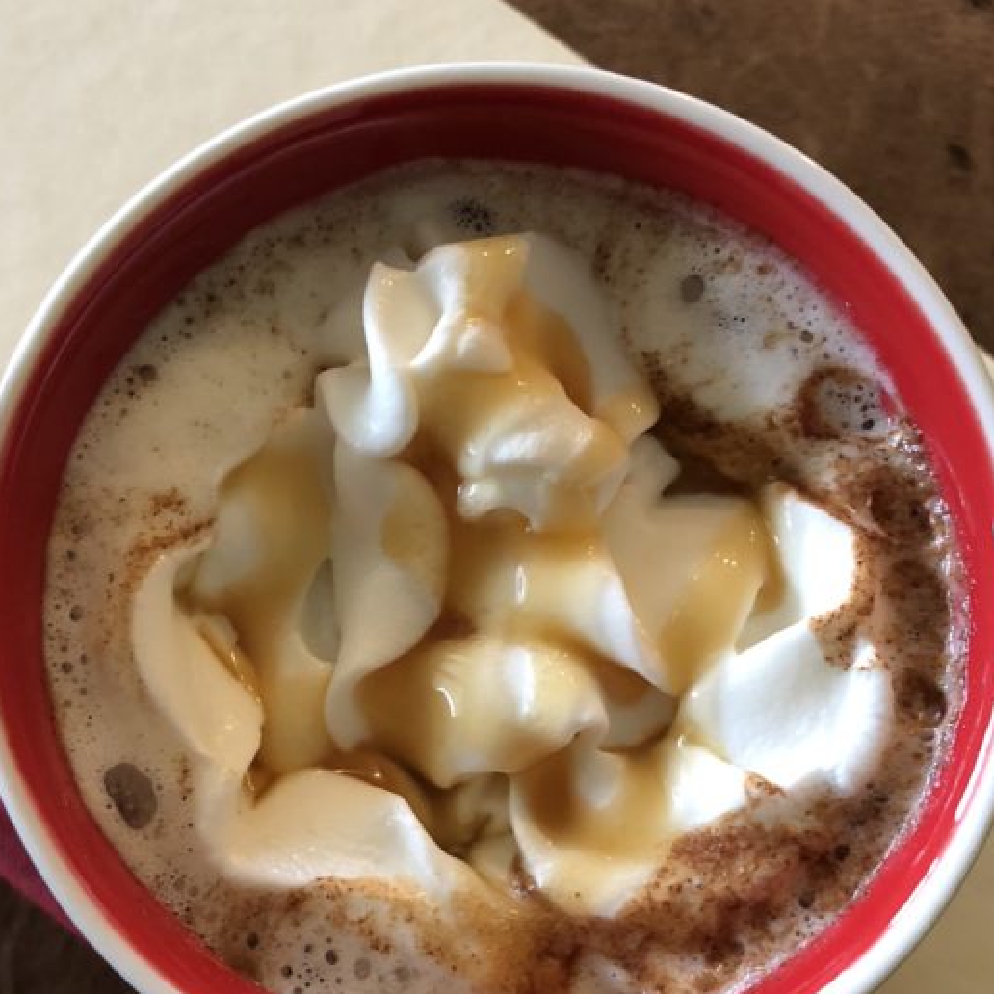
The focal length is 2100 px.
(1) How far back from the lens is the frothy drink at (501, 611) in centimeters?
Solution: 21.1
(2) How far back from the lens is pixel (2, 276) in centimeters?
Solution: 26.2
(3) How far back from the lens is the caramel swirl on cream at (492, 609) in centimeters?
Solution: 21.1
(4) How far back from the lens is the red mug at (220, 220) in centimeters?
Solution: 20.6
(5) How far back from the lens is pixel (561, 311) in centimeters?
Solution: 21.0
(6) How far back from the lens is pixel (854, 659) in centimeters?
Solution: 20.1
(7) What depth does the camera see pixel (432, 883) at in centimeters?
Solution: 20.5
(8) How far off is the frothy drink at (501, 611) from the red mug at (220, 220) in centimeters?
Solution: 4.7
